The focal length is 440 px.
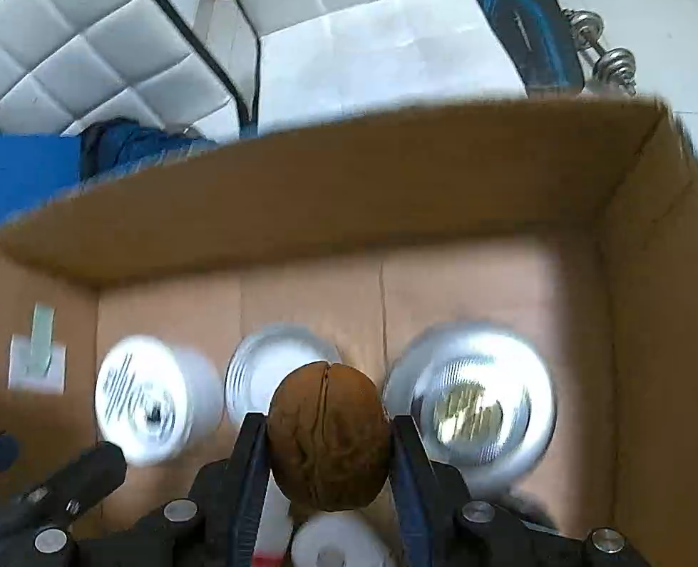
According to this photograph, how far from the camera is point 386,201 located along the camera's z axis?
193 millimetres

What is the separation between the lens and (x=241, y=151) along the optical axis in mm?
150

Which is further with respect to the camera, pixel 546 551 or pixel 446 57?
pixel 446 57

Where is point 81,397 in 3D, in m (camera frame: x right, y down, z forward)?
(-0.186, 0.077, 0.255)

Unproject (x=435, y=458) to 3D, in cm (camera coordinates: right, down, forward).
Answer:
(3.5, 6.9, 16.1)

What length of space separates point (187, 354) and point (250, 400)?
0.049m

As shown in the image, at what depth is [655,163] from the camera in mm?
135

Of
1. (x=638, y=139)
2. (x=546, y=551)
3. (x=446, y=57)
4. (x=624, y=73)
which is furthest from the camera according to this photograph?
(x=624, y=73)

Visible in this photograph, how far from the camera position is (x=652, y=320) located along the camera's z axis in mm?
158

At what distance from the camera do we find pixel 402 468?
9.6cm

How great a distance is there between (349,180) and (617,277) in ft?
0.470

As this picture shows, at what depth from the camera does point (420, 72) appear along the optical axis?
57.8 cm

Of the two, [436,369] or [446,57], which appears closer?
[436,369]

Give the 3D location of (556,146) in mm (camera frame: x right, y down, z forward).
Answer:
(79, -53, 148)

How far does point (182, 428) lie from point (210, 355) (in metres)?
0.057

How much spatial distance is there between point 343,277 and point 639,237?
0.518ft

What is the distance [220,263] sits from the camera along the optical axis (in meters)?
0.258

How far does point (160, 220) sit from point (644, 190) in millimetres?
219

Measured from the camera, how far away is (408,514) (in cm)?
8.5

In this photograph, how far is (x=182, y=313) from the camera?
0.266m

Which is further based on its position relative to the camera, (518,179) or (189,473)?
(189,473)

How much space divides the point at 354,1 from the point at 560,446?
75.3cm

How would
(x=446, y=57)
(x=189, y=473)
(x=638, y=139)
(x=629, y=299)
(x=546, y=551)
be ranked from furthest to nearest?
(x=446, y=57) → (x=189, y=473) → (x=629, y=299) → (x=638, y=139) → (x=546, y=551)
